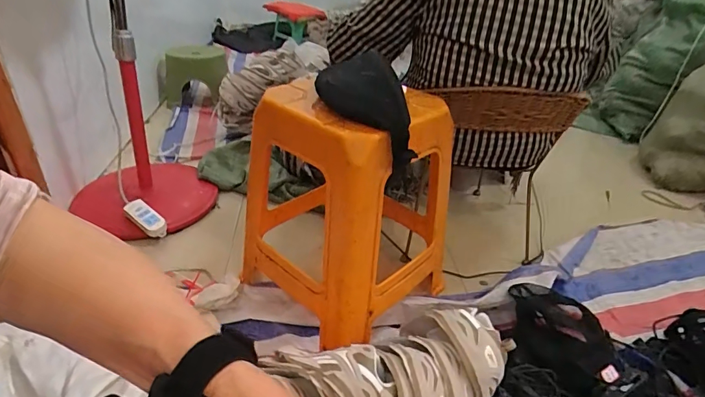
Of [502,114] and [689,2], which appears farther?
[689,2]

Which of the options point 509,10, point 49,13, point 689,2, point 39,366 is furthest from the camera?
point 689,2

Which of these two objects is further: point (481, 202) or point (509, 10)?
point (481, 202)

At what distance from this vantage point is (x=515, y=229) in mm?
1273

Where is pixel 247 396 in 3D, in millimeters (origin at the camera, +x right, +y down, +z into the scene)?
(-51, 96, 208)

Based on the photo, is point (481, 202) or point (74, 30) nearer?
point (74, 30)

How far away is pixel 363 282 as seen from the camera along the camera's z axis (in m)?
0.805

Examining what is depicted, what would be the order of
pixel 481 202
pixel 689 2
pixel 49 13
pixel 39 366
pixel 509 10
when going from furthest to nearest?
pixel 689 2 > pixel 481 202 > pixel 49 13 > pixel 509 10 > pixel 39 366

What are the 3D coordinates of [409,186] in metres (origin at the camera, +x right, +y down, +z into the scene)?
(0.183, -0.038, 1.371)

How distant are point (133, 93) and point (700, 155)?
1.871 m

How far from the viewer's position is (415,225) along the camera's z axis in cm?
110.5

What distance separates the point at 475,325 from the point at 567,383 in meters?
0.214

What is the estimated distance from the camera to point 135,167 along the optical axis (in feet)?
4.035

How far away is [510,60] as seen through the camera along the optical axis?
2.839 feet

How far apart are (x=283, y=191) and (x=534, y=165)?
27.95 inches

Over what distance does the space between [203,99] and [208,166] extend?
602 millimetres

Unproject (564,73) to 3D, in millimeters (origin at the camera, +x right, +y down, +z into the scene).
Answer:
(428, -251, 866)

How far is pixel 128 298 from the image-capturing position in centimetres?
24.3

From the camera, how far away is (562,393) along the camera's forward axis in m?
0.778

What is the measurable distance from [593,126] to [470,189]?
125.9 cm

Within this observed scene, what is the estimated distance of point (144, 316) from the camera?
0.237 metres

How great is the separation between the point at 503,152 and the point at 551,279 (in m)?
0.307

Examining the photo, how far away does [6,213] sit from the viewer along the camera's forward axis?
0.245 metres
